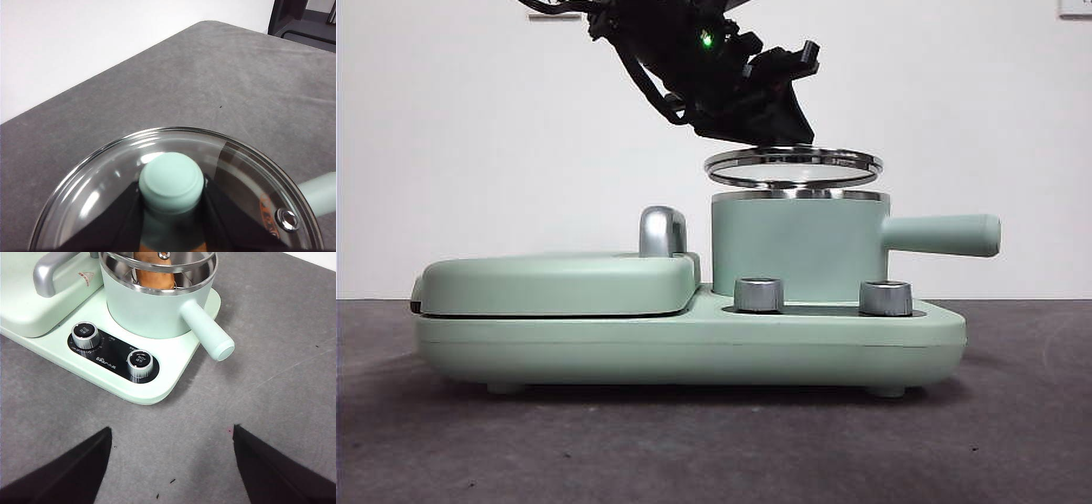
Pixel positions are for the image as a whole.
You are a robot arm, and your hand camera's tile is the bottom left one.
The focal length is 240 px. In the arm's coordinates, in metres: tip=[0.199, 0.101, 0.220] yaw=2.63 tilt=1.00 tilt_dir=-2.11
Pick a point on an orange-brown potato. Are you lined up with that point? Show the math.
Orange-brown potato: pixel (153, 277)
Going straight down, the gripper lands at: (161, 500)
Offset right in the image ~ -0.022 m
Offset up in the image ~ 0.240 m
Image right, in the arm's axes = (cos(yaw), sin(yaw)) = (cos(2.63), sin(2.63)) = (-0.872, 0.490)
Image up, in the arm's axes = (-sin(yaw), cos(yaw)) = (-0.490, -0.872)
Move = offset right * image right + offset up * image up = -0.022 * (-0.872, 0.490) + 0.240 * (-0.490, -0.872) = (-0.098, -0.220) m
Goal = tip + move = (0.199, 0.101) + (-0.098, -0.220) = (0.101, -0.119) m
Distance to move = sqrt((-0.098)**2 + (-0.220)**2) = 0.241 m
Lined up (within 0.02 m)? 0.241 >= 0.02, so no
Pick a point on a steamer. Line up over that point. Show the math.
Steamer: pixel (153, 309)
Going straight down, the gripper lands at: (161, 500)
Offset right in the image ~ -0.022 m
Offset up in the image ~ 0.198 m
Image right, in the arm's axes = (cos(yaw), sin(yaw)) = (cos(2.63), sin(2.63)) = (-0.872, 0.490)
Image up, in the arm's axes = (-sin(yaw), cos(yaw)) = (-0.490, -0.872)
Move = offset right * image right + offset up * image up = -0.022 * (-0.872, 0.490) + 0.198 * (-0.490, -0.872) = (-0.078, -0.183) m
Goal = tip + move = (0.199, 0.101) + (-0.078, -0.183) = (0.121, -0.082) m
Distance to move = sqrt((-0.078)**2 + (-0.183)**2) = 0.199 m
Lined up before the move (within 0.02 m)? 0.199 >= 0.02, so no
